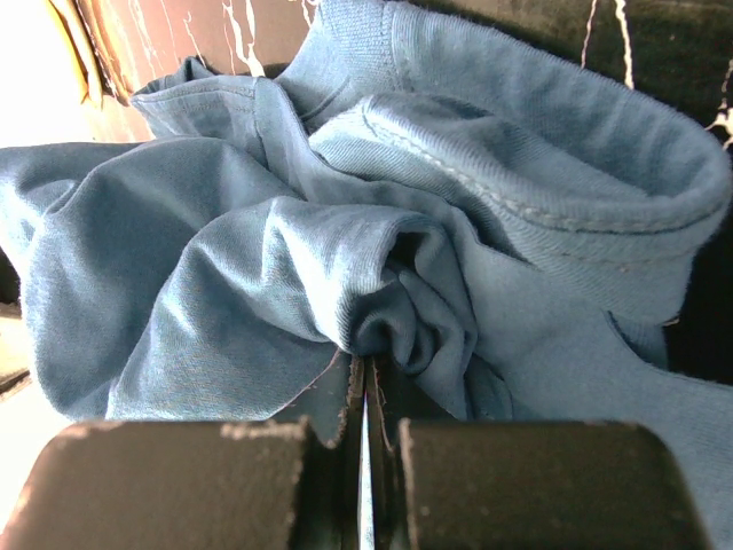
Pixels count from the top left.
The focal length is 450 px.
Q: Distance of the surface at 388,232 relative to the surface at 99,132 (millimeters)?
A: 571 mm
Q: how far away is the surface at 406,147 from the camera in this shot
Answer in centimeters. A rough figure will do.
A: 9 cm
